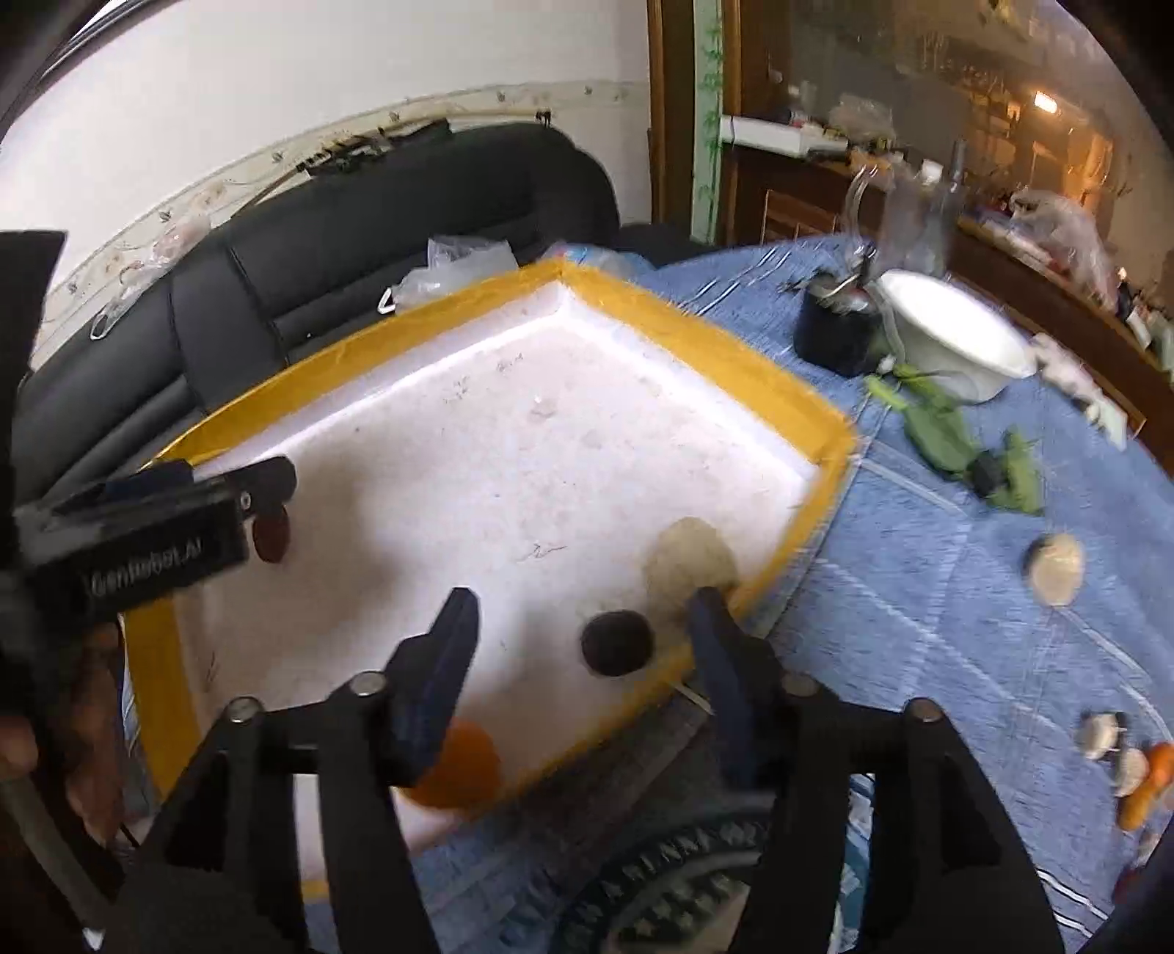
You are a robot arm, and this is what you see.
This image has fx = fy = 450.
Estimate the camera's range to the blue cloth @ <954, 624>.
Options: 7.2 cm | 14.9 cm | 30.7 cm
14.9 cm
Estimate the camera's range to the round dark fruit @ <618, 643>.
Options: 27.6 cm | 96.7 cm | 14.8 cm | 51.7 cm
14.8 cm
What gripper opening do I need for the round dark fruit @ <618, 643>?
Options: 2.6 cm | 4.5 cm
2.6 cm
